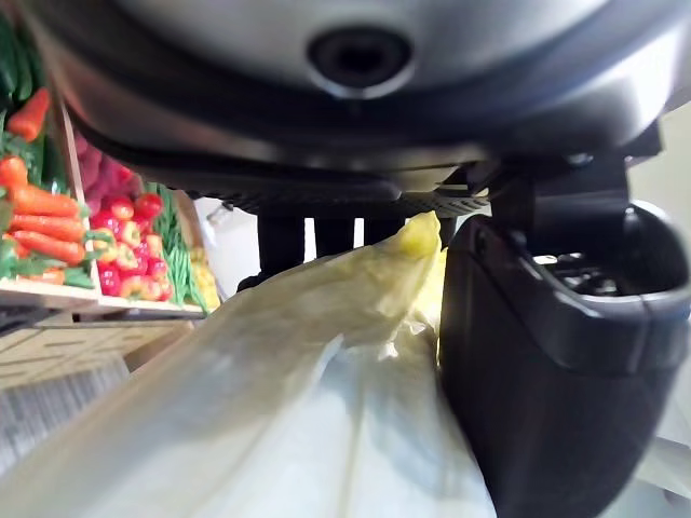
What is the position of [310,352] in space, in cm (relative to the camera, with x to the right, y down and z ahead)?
(-1.3, 2.0, 8.4)

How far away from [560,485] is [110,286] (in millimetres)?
746

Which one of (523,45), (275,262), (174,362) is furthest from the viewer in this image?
(275,262)

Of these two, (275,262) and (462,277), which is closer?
(462,277)

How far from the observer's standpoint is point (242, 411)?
0.233 ft

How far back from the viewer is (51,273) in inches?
18.06

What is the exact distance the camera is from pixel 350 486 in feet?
0.199

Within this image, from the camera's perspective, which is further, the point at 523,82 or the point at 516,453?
the point at 516,453

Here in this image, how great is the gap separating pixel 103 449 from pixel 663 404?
0.102 meters

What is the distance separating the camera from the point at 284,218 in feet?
0.363

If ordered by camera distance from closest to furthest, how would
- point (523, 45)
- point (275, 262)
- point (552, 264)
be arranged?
point (523, 45) < point (552, 264) < point (275, 262)

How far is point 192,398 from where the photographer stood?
0.074 metres

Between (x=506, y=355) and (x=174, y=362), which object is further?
(x=174, y=362)

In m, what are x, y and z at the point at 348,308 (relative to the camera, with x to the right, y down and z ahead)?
(-0.003, 0.009, 0.096)

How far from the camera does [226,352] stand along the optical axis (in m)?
0.085

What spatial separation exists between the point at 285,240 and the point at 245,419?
0.218 ft

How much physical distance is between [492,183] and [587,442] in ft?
0.161

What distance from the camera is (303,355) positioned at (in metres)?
0.083

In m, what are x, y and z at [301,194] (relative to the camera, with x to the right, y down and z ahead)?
(-0.011, -0.016, 0.063)

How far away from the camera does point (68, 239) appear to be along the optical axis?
495mm

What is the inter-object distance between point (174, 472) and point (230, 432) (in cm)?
1.1

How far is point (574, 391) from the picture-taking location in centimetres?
5.0
